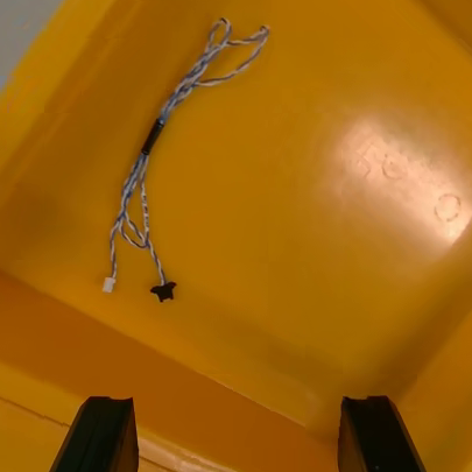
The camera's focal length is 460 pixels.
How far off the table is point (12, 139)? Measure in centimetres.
Measured up from the table, point (12, 139) is at 6.5 cm.
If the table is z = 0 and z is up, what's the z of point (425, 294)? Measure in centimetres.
Relative to the table, the height of point (425, 294) is 0.0 cm.
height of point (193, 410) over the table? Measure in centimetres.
Relative to the table, the height of point (193, 410) is 3.5 cm.
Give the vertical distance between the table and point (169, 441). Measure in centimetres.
Measured up from the table, point (169, 441) is at 6.4 cm.
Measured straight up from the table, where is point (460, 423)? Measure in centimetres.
Relative to the table, the height of point (460, 423) is 4.4 cm.
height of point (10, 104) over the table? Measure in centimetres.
Point (10, 104) is 6.6 cm above the table.
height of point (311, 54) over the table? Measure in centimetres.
Relative to the table, the height of point (311, 54) is 0.0 cm.
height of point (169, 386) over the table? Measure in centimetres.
Measured up from the table, point (169, 386) is at 2.5 cm.
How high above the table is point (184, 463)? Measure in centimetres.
Point (184, 463) is 6.5 cm above the table.
